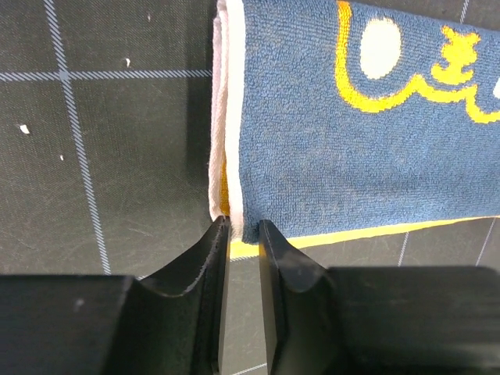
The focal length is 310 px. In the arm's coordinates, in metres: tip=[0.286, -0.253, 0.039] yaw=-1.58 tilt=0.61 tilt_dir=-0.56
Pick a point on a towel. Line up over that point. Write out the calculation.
Towel: at (356, 111)
Where the gripper would land: (243, 226)
Gap right in the image: about 0.064 m
Gap up in the image: about 0.052 m
Image right, in the arm's axes = (cos(yaw), sin(yaw)) = (cos(-1.58), sin(-1.58)) = (-0.009, -1.000)
Image up, in the arm's axes = (-sin(yaw), cos(yaw)) = (1.000, -0.009)
Move = gap right * image right + gap up * image up = 0.064 * (-0.009, -1.000) + 0.052 * (1.000, -0.009) = (0.051, -0.064) m
Goal = tip + move = (0.286, -0.253) + (0.051, -0.064) = (0.337, -0.317) m
Length of the move = sqrt(0.051^2 + (-0.064)^2) = 0.082 m
Lined up before moving (within 0.02 m)? 0.082 >= 0.02, so no
